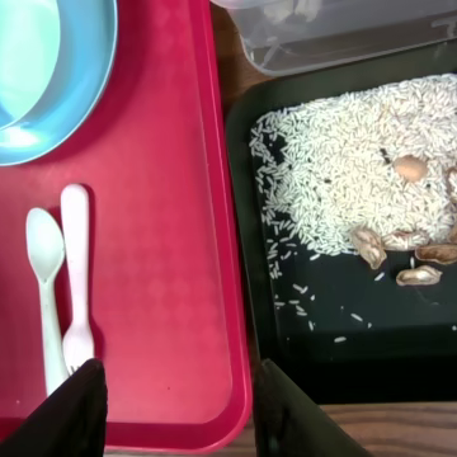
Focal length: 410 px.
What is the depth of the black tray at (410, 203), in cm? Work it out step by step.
True size ≈ 19.3 cm
Endpoints: (407, 51), (414, 400)
Size in the image = √((414 − 407)² + (400 − 51)²) = 349 px
Depth = focal length × true size / size in the image = 410 × 19.3 / 349 = 22.7 cm
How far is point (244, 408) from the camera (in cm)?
27.6
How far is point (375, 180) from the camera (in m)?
0.248
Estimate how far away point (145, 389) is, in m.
0.308
